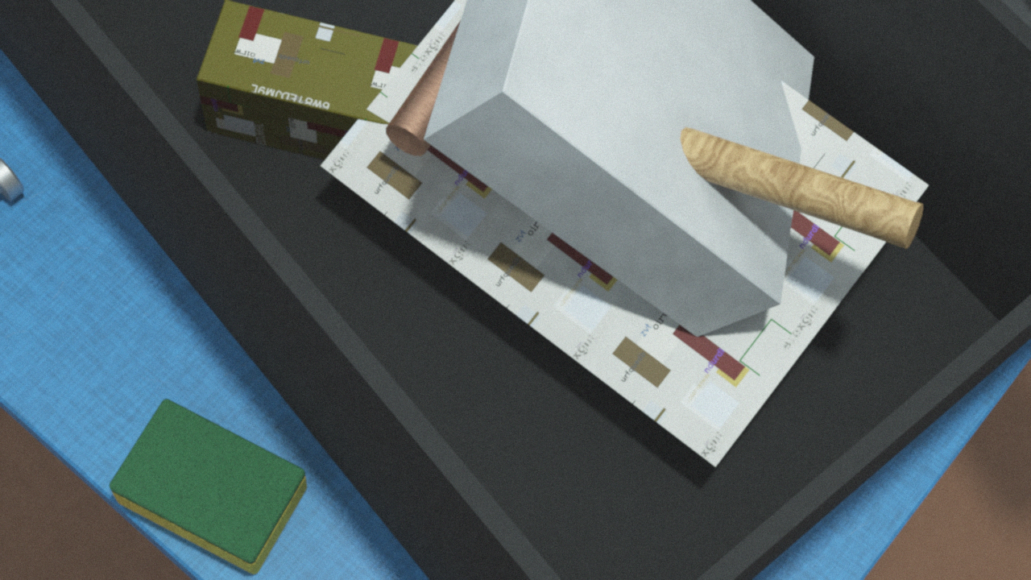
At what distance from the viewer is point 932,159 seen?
96.7 cm

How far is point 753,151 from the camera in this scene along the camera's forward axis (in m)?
0.854

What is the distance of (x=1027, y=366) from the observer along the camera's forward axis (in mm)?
1885

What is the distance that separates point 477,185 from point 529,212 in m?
0.098

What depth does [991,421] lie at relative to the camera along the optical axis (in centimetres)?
185.4

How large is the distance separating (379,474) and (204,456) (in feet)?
0.395

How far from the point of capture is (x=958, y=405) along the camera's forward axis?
39.05 inches

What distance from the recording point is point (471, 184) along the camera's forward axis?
0.948 metres

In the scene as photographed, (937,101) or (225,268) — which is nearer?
(225,268)

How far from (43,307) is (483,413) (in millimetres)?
278

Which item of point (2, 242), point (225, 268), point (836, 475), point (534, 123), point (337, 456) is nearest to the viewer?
point (836, 475)

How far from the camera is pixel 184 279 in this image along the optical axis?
984mm

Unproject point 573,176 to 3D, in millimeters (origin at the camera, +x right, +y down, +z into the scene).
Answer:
(31, -60, 824)

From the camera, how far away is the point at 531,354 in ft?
3.213

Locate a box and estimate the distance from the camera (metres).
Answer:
[612, 137], 0.826 metres

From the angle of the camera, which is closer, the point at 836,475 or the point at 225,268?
the point at 836,475

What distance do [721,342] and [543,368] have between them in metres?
0.118

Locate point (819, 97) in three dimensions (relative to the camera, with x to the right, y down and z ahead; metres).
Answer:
(0.198, -0.125, 1.027)
